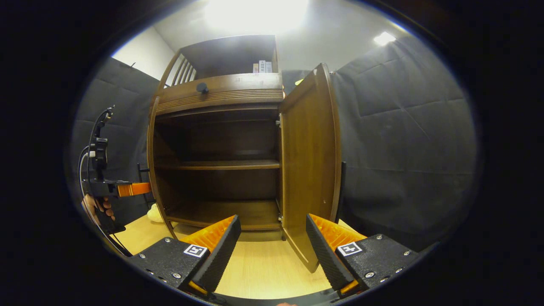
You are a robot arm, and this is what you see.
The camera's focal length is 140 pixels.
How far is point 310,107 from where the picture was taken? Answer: ~23.9 centimeters.
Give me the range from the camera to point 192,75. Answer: ~68.9 centimeters.
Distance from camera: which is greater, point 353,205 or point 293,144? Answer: Point 353,205.
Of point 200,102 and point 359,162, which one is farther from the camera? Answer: Point 359,162.
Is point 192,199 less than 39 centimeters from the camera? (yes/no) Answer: No.
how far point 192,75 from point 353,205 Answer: ~154.8 centimeters.
